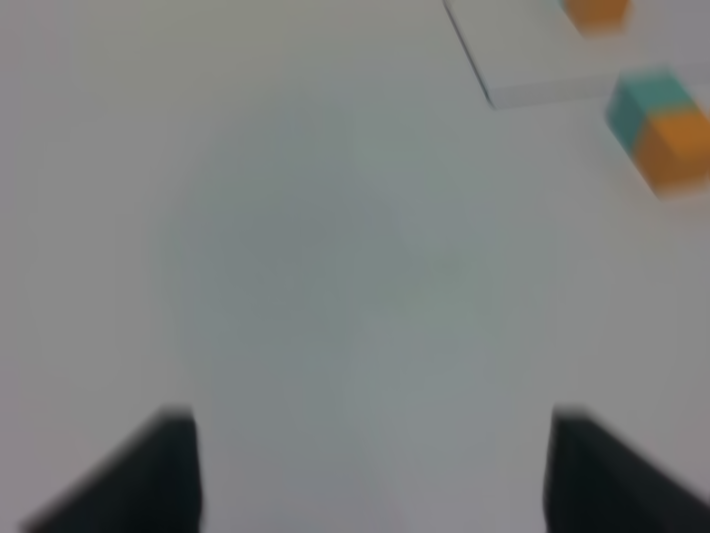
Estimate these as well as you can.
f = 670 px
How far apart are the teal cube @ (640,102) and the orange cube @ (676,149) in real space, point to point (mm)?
Straight line: 49 mm.

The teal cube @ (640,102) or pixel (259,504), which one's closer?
It's pixel (259,504).

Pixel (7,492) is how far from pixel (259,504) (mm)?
~126 mm

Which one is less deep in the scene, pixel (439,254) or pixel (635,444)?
Pixel (635,444) is nearer.

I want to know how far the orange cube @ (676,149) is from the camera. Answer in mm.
455 mm from the camera.

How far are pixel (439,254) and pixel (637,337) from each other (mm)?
Roughly 129 mm.

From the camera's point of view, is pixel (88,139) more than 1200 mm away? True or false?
false

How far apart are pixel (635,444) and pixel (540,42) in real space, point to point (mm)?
Just about 366 mm.

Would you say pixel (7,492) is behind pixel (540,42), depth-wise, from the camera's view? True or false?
false

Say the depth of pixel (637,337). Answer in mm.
It's 407 mm away.

